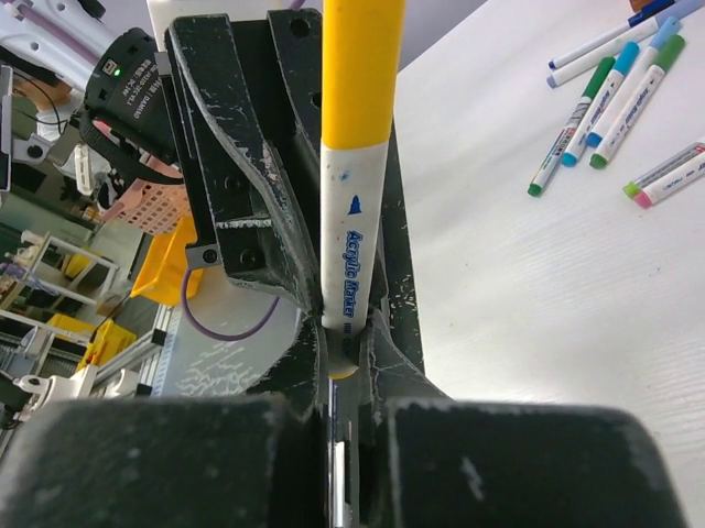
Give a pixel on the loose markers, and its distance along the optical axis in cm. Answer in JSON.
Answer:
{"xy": [599, 100], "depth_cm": 36.4}

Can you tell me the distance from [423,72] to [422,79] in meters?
0.017

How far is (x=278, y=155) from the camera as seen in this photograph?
13.6 centimetres

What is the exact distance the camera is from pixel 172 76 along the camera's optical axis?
16.2cm

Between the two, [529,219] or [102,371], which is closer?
[529,219]

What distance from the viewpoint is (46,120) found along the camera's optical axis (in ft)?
2.416

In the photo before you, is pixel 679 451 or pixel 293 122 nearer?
pixel 293 122

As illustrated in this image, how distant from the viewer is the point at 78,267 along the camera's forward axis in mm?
4343

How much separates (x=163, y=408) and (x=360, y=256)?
6.6cm

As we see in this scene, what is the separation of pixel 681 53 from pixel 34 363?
12.863 feet

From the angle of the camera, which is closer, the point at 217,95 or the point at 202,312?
the point at 217,95

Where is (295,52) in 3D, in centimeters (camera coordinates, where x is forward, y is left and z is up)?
(15.7, 2.1, 7.8)

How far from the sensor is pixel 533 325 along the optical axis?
32.6cm

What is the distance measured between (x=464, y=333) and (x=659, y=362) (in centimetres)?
14.1

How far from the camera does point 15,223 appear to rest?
14.505 feet

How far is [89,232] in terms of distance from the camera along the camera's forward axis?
4.951m

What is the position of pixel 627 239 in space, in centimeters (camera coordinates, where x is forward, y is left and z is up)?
(30.5, -19.7, 1.9)

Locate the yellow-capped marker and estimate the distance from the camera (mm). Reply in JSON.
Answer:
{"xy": [353, 220], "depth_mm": 91}

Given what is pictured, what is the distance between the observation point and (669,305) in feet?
0.884
